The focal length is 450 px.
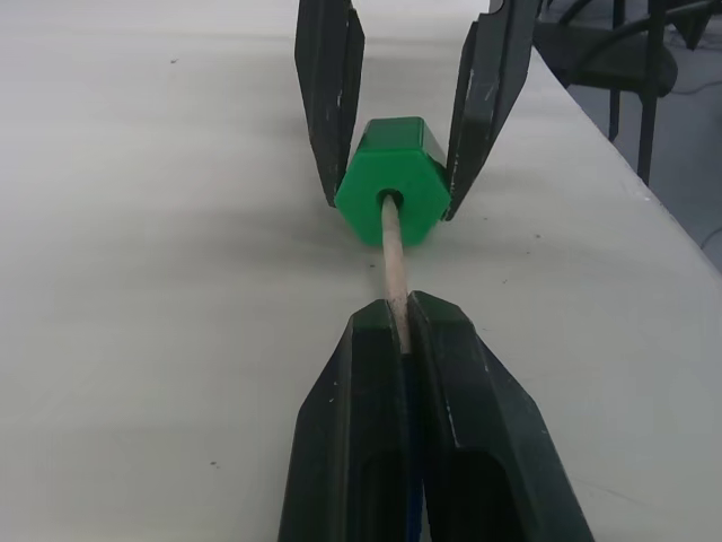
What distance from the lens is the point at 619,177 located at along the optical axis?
0.513 feet

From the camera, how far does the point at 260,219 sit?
130mm

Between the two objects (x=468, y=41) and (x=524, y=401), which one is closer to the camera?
(x=524, y=401)

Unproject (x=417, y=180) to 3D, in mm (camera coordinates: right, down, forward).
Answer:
(14, -22, 109)

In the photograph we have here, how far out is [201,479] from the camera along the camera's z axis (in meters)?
0.083

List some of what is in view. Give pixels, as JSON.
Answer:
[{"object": "lace", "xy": [393, 264]}]

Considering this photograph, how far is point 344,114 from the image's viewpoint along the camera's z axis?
115mm

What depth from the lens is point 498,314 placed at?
110mm

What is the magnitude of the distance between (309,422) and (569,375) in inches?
2.46

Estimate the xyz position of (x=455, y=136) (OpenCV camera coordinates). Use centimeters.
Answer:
(2.3, -3.3, 11.1)

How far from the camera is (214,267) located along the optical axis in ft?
0.385

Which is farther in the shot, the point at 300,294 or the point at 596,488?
the point at 300,294

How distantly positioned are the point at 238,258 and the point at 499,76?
0.260 ft

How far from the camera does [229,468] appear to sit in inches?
3.30

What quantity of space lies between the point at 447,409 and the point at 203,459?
0.051 meters

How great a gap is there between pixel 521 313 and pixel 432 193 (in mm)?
37

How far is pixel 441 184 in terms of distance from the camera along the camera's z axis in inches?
4.32

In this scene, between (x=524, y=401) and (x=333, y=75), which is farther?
(x=333, y=75)
